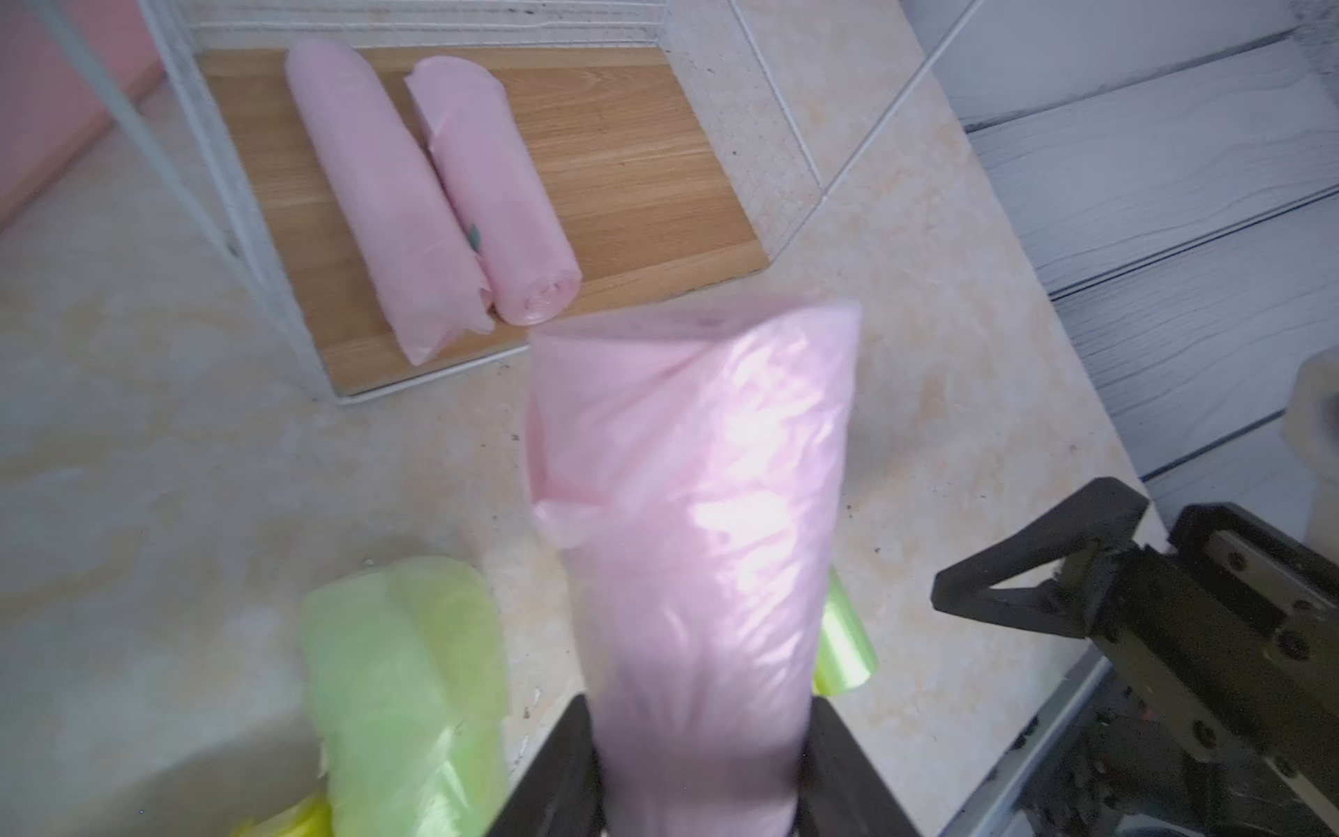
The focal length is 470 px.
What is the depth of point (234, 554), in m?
0.21
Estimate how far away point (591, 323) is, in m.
0.06
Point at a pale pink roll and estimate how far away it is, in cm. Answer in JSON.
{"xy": [696, 544], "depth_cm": 6.2}
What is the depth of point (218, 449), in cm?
21.3
